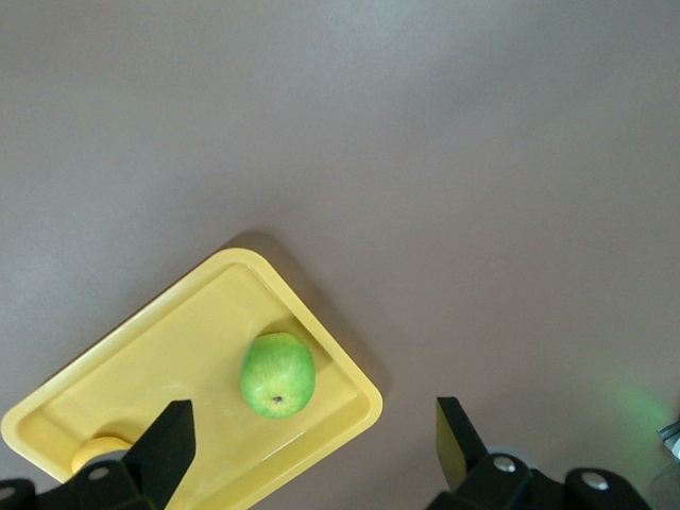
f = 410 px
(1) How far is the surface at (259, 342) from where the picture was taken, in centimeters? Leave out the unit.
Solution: 41.7
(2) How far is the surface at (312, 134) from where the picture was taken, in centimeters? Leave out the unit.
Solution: 38.8
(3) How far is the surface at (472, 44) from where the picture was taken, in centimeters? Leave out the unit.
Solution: 37.9
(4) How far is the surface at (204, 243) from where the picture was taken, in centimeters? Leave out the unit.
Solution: 41.0
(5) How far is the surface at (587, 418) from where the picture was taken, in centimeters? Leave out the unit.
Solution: 55.3
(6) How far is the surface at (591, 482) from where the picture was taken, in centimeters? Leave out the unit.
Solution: 9.4
